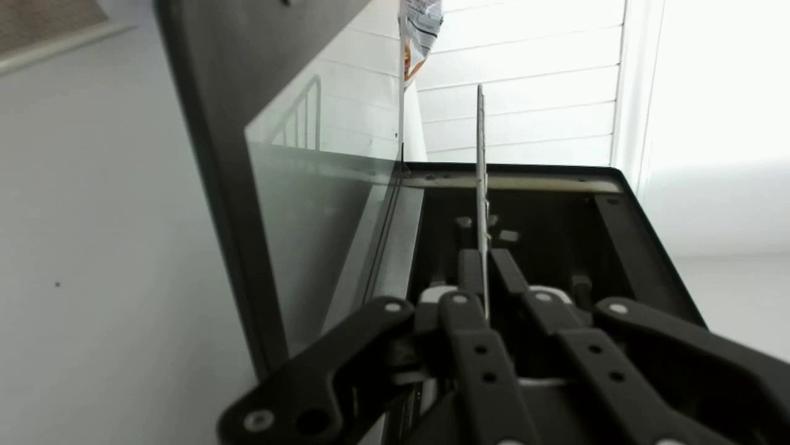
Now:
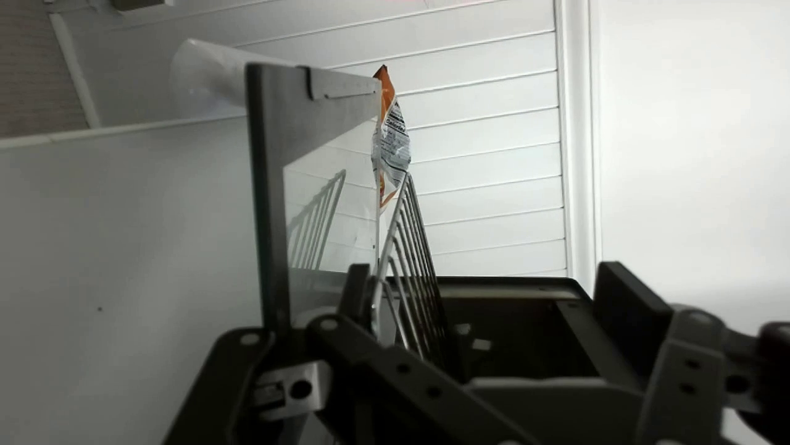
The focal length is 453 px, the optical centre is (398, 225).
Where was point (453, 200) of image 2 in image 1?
[495, 55]
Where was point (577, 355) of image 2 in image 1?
[611, 254]
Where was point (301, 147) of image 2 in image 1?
[273, 81]
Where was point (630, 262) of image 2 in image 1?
[685, 128]
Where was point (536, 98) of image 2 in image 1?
out of view
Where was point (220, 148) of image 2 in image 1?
hidden
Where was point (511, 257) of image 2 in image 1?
[553, 120]
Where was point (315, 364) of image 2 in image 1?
on the gripper
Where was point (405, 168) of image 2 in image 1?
[435, 31]
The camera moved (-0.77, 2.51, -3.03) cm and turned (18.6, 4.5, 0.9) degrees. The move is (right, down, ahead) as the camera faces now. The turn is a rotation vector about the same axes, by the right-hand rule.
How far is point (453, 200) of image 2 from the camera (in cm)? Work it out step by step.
Match in image 1: (495, 55)
Lens distortion: small
Corrected for the turn = (495, 55) rotated by (-18.6, -4.5, -0.9) degrees = (452, 209)
Parallax in y = 209 - 200 = 9 px, too small to triangulate
Depth ~ 114.4 cm
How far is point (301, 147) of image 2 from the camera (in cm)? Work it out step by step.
Match in image 1: (273, 81)
Lens distortion: small
Corrected for the turn = (273, 81) rotated by (-18.6, -4.5, -0.9) degrees = (239, 233)
Parallax in y = 233 - 147 = 86 px
Pixels from centre = 233 - 225 = 8 px
Depth = (focal length * move down - pixels from centre * move ahead) / parallax = (453 * 2.51 - 8 * (-3.03)) / 86 = (1137.03 - (-24.24)) / 86 = 1161.27 / 86 = 13.5 cm
